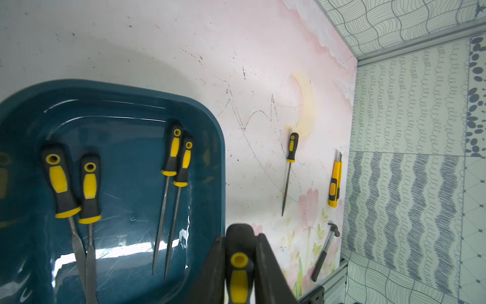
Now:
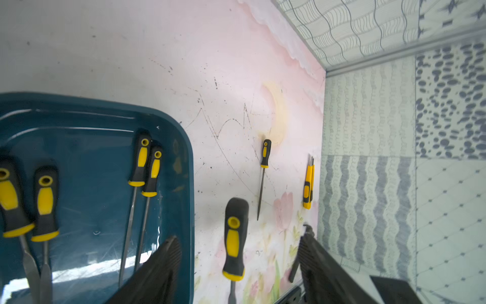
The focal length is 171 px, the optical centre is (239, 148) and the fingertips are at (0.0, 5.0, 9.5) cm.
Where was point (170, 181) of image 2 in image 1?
[199, 172]
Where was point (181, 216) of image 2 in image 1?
[210, 207]
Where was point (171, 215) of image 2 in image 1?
[200, 206]
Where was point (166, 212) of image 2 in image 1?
[196, 203]
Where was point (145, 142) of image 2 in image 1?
[178, 132]
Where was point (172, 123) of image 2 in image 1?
[205, 112]
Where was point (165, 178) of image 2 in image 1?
[195, 169]
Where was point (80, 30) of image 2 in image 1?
[118, 20]
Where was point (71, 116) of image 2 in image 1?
[110, 105]
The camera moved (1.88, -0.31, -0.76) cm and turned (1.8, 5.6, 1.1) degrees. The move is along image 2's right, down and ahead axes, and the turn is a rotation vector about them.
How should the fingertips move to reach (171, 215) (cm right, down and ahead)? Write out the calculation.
In image 1: (200, 206)
Lens distortion: small
Corrected for the turn = (200, 206) rotated by (-1.8, -5.6, -1.1) degrees = (183, 215)
Parallax in x = 183 - 171 = 12 px
Pixels from centre = 183 - 239 = -56 px
Depth = (focal length · move right - pixels from centre · move ahead) / parallax = (171 · 1.88 - (-56) · (-0.76)) / 12 = (321.48 - 42.56) / 12 = 278.92 / 12 = 23.2 cm
Right of the camera ≈ -9.3 cm
Down from the camera ≈ 8.6 cm
From the fingertips = (right, down, depth) - fingertips = (-9.3, 8.6, 23.2) - (0.0, 5.0, 9.5) = (-9.3, 3.6, 13.7) cm
Between the fingers? no
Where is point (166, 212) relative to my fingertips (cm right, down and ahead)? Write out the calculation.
In image 1: (196, 203)
Lens distortion: small
Corrected for the turn = (196, 203) rotated by (-1.8, -5.6, -1.1) degrees = (178, 212)
Parallax in x = 178 - 166 = 12 px
Pixels from centre = 178 - 239 = -61 px
Depth = (focal length · move right - pixels from centre · move ahead) / parallax = (171 · 1.88 - (-61) · (-0.76)) / 12 = (321.48 - 46.36) / 12 = 275.12 / 12 = 22.9 cm
Right of the camera ≈ -9.8 cm
Down from the camera ≈ 8.1 cm
From the fingertips = (right, down, depth) - fingertips = (-9.8, 8.1, 22.9) - (0.0, 5.0, 9.5) = (-9.8, 3.1, 13.4) cm
Between the fingers? no
